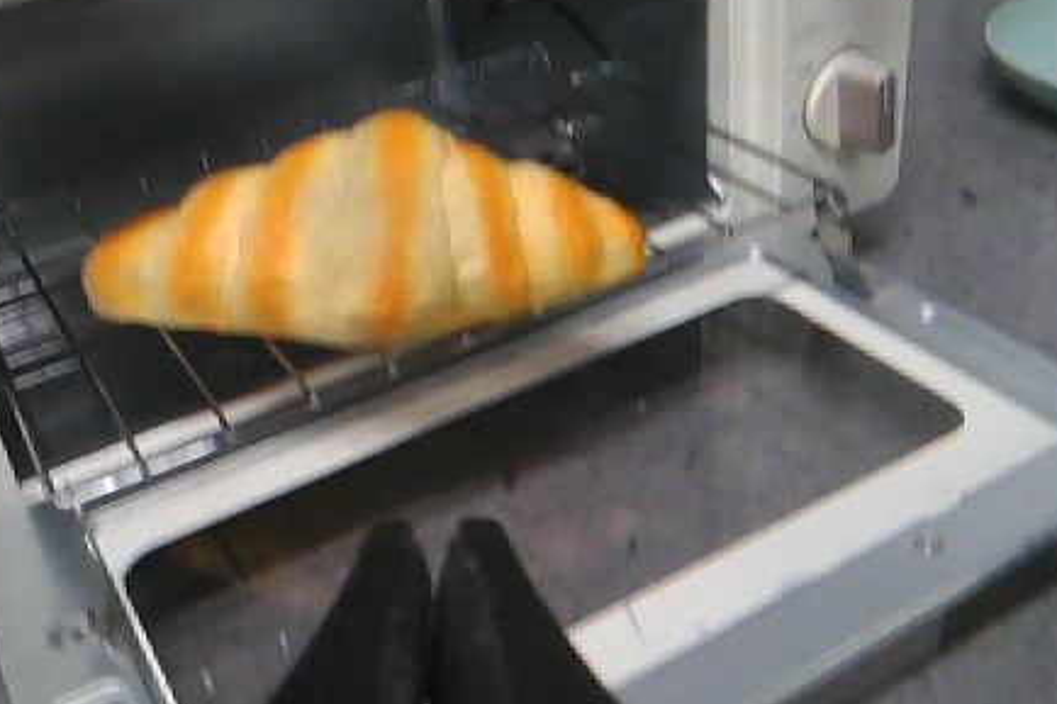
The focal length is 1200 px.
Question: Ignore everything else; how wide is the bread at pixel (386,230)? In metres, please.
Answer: 0.062 m

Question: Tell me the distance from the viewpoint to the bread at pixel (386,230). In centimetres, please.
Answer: 31.2 cm

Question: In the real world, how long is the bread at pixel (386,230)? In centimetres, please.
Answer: 14.4 cm

